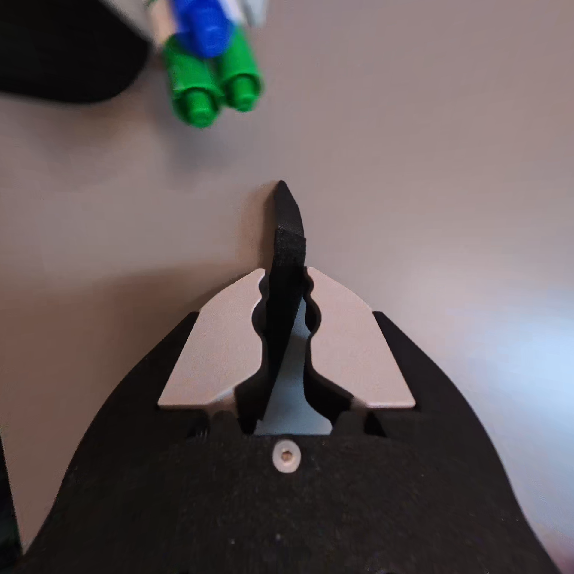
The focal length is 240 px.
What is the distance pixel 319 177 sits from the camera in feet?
0.502

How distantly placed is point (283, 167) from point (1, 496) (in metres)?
0.289

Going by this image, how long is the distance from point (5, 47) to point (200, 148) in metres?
0.133

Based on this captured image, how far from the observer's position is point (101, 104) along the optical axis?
6.55 inches

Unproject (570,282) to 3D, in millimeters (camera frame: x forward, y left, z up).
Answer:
(139, -162, 3)

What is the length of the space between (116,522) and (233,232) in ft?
0.451

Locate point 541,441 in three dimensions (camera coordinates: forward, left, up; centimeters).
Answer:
(13.6, -14.3, -8.6)

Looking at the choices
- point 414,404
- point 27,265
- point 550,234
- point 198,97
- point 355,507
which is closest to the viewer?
point 355,507

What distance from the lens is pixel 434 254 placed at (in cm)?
14.6

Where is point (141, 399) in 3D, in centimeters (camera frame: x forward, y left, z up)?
(6.4, 3.9, -3.0)

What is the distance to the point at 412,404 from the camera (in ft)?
0.207

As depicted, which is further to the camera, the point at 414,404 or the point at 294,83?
the point at 294,83

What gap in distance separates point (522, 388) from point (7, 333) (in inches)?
12.91

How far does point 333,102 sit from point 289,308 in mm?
134

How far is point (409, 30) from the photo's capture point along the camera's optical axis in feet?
0.499

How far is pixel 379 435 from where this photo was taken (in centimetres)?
5.9

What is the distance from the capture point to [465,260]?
14.4cm

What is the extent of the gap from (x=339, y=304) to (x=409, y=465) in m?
0.058

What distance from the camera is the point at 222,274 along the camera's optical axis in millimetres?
156

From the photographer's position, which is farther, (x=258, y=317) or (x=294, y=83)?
(x=294, y=83)

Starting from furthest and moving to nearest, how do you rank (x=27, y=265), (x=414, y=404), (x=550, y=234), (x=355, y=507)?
(x=27, y=265)
(x=550, y=234)
(x=414, y=404)
(x=355, y=507)

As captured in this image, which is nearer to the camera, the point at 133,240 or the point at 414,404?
the point at 414,404

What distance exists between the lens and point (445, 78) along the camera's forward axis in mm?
149
